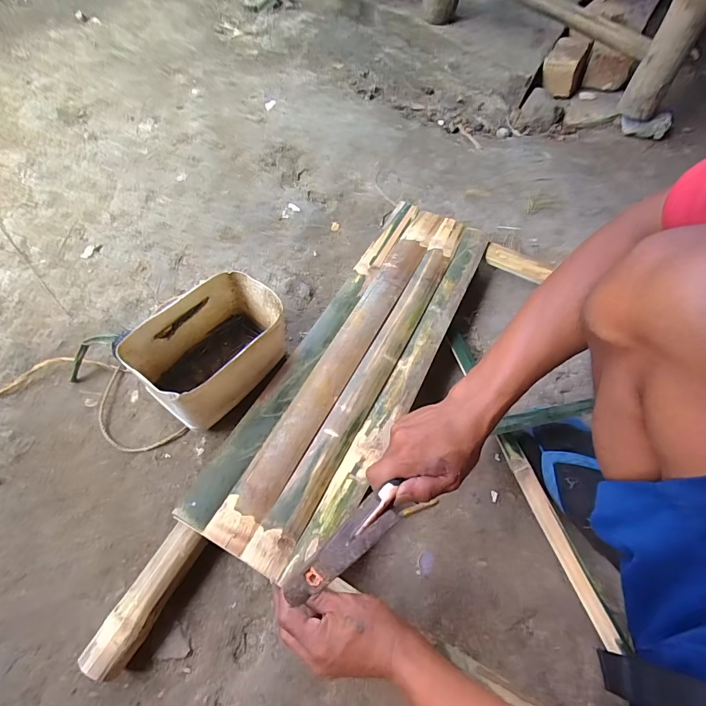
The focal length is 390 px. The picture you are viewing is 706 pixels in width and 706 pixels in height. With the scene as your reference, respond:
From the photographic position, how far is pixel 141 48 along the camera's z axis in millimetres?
980

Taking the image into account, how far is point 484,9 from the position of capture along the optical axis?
1.066 m

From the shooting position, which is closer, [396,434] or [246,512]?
[396,434]

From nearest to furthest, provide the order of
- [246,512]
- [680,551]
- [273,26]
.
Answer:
1. [680,551]
2. [246,512]
3. [273,26]

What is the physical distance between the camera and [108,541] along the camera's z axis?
47.8cm

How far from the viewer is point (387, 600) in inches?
18.60

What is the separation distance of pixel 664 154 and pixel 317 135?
88.0 cm

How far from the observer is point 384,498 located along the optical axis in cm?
34.7

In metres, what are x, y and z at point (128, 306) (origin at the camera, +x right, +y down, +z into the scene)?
(-0.366, -0.076, 0.635)

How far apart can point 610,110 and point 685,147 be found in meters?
0.212

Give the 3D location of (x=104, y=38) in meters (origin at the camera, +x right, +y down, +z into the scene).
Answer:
(-0.632, -0.800, 0.990)

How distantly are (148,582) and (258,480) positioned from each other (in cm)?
15.4

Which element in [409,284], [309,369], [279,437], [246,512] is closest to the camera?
[246,512]

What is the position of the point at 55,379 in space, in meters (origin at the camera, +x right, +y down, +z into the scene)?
(-0.434, 0.038, 0.569)

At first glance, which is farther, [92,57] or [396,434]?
[92,57]

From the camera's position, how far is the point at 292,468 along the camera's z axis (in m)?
0.465

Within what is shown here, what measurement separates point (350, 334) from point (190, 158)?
1.835 feet

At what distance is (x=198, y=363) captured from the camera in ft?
1.881

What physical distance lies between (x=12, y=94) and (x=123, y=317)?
692 millimetres

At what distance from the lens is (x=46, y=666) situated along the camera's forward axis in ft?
1.372

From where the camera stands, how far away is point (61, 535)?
47.5cm

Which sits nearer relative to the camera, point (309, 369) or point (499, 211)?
point (309, 369)

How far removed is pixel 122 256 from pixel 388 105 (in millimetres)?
729
